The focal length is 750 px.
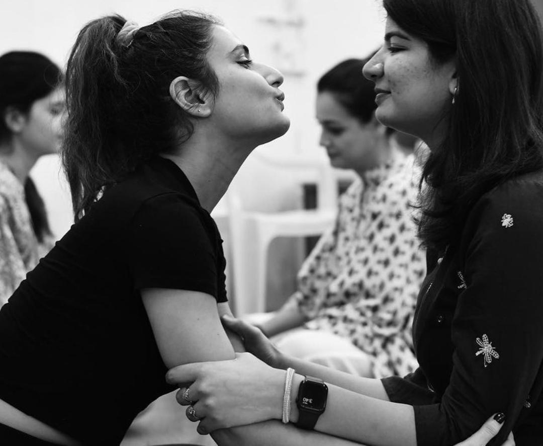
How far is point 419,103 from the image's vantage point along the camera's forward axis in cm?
128

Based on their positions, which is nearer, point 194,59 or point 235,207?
point 194,59

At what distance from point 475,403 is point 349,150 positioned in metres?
1.64

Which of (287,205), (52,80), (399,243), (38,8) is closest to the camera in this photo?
(399,243)

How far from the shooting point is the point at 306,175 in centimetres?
488

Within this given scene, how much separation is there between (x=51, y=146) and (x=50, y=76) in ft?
0.88

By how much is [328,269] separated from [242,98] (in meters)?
1.44

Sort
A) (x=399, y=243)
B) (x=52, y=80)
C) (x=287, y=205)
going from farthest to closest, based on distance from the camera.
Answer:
(x=287, y=205) → (x=52, y=80) → (x=399, y=243)

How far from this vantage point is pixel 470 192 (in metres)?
1.17

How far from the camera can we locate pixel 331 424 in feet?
3.76

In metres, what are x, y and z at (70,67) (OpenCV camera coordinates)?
(-0.37, -0.28, 1.37)

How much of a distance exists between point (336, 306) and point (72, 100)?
1419 millimetres

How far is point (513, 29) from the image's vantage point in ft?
3.92

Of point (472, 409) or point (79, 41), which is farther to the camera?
point (79, 41)

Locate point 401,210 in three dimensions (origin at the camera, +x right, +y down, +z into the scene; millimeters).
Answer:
(425, -42, 2449)

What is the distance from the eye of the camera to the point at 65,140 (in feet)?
4.61

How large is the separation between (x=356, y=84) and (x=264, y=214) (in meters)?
2.11

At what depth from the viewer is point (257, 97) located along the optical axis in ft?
4.36

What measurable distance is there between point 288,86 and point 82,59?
3808mm

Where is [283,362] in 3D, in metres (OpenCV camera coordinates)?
(0.02, 0.26, 1.43)

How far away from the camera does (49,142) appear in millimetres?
2871

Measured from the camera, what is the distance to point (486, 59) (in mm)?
1187
